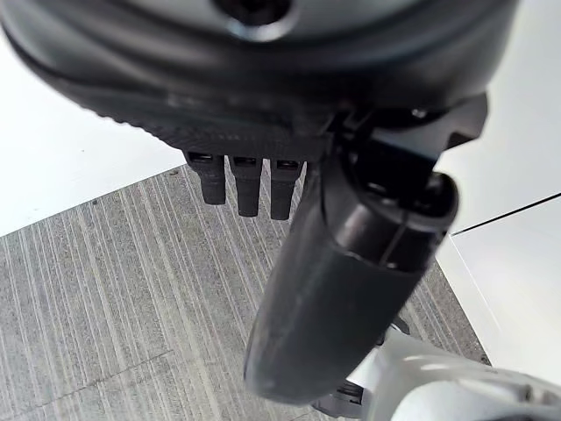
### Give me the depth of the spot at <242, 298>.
0.642 meters

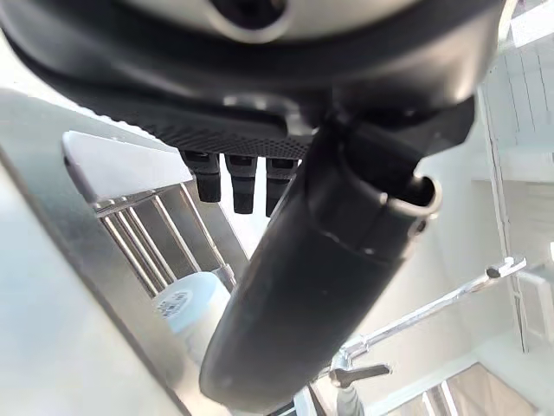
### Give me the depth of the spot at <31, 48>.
0.046 meters

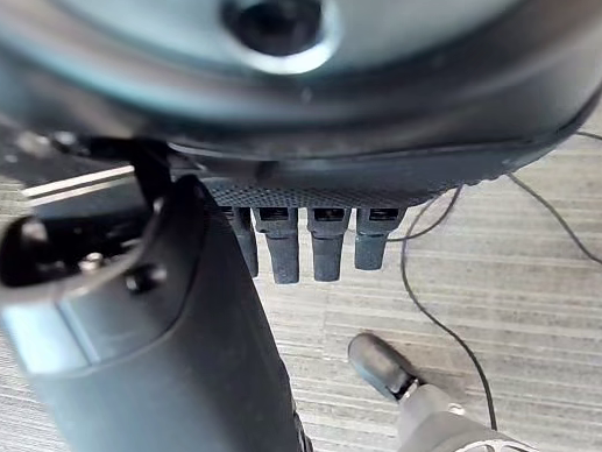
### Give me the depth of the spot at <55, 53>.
0.045 meters

